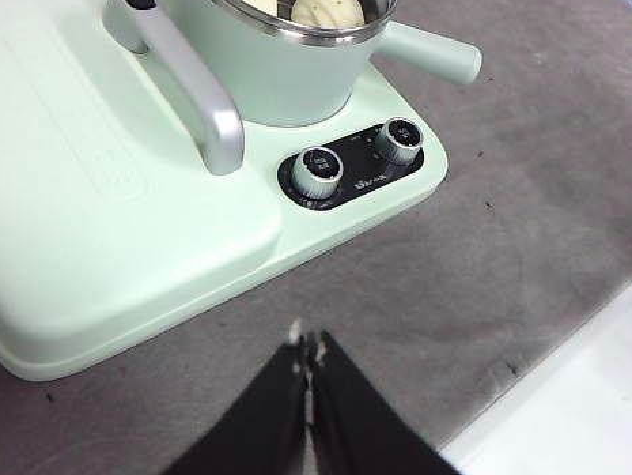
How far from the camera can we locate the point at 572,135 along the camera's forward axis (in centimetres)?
66.7

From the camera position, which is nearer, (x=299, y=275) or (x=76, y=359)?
(x=76, y=359)

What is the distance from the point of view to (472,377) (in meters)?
0.455

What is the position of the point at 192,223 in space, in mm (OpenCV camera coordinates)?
(-69, -8, 342)

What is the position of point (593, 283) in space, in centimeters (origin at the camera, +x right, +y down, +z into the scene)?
(24.3, 4.0, 54.9)

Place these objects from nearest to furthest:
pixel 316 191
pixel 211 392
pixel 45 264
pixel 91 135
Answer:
1. pixel 45 264
2. pixel 91 135
3. pixel 211 392
4. pixel 316 191

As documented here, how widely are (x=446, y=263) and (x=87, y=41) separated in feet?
1.035

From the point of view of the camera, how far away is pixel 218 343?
0.406 m

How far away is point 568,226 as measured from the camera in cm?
58.3

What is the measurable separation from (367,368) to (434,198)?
0.603 ft

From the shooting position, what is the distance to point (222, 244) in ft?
1.120

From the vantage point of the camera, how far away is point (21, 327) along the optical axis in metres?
0.291

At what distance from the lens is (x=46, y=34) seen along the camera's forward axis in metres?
0.384

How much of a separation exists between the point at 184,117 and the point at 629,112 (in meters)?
0.579

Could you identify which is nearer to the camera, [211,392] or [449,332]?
[211,392]

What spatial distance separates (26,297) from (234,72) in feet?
0.654

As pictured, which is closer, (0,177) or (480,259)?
(0,177)

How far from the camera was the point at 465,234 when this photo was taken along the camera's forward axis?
0.534 metres

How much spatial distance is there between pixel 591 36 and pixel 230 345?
669mm

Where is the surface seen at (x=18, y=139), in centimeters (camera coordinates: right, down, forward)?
(-16.4, -5.4, 33.7)

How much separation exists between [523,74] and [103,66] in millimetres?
499

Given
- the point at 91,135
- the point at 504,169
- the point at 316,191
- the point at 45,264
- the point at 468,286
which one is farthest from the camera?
the point at 504,169

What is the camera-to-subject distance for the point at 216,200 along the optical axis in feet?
1.163
